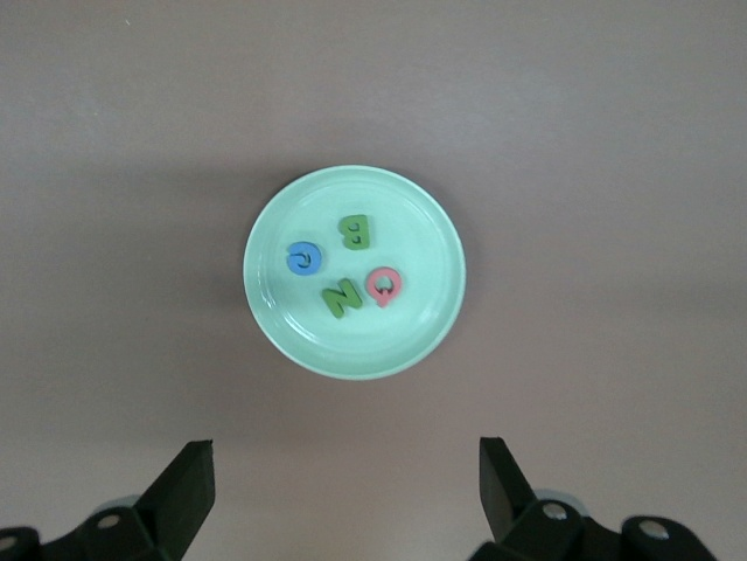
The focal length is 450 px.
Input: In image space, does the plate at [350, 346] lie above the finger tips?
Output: yes
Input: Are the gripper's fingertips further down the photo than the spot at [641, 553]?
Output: no
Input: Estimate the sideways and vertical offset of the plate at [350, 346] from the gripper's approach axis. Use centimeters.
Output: left by 1.2 cm; down by 3.5 cm
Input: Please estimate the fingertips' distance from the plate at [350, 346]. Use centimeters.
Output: 28.0 cm
